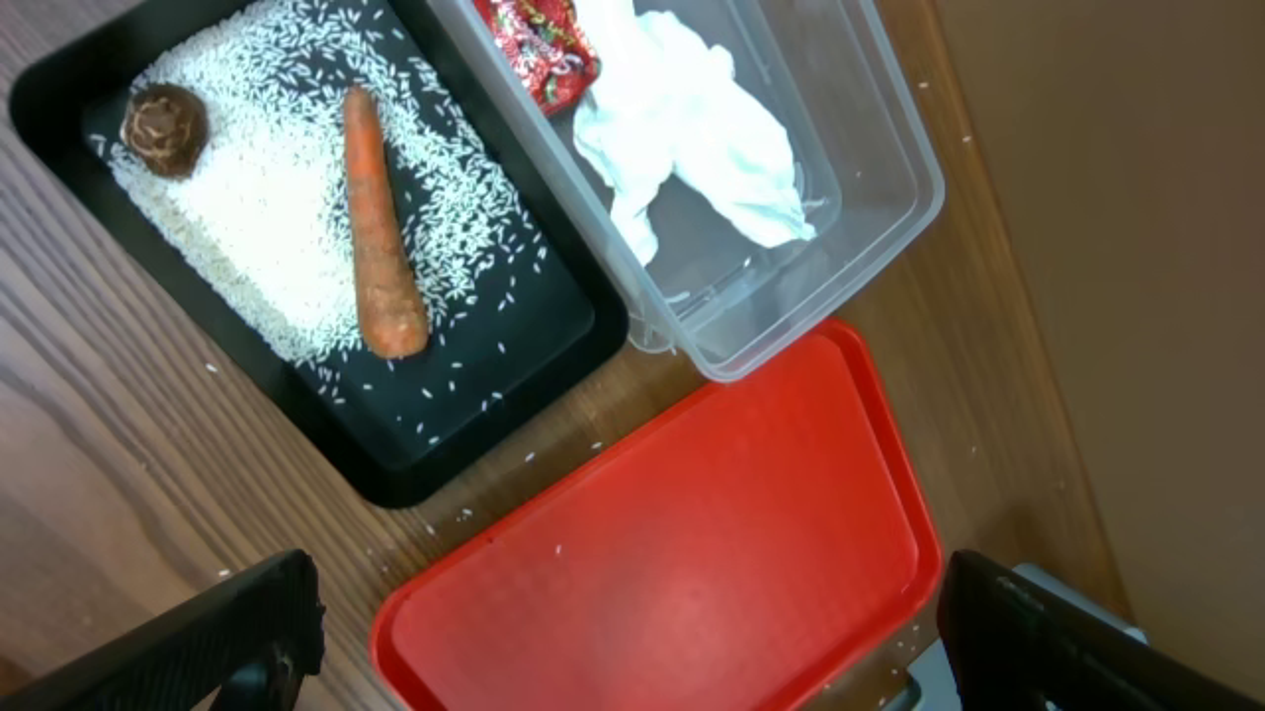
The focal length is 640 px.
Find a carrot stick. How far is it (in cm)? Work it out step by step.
Location: (388, 299)
Opposite edges: (343, 120), (402, 356)
Size in the image = sqrt((402 - 343)**2 + (356 - 120)**2) = 243 px
True size ~ 12.9 cm
Distance = focal length * true size / size in the image = 640 * 12.9 / 243 = 34.0 cm
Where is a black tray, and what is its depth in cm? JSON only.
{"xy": [564, 328], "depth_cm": 41.5}
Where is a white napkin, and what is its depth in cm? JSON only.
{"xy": [669, 119], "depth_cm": 37.4}
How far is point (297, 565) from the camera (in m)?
0.09
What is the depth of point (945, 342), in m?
0.53
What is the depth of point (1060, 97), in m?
0.43
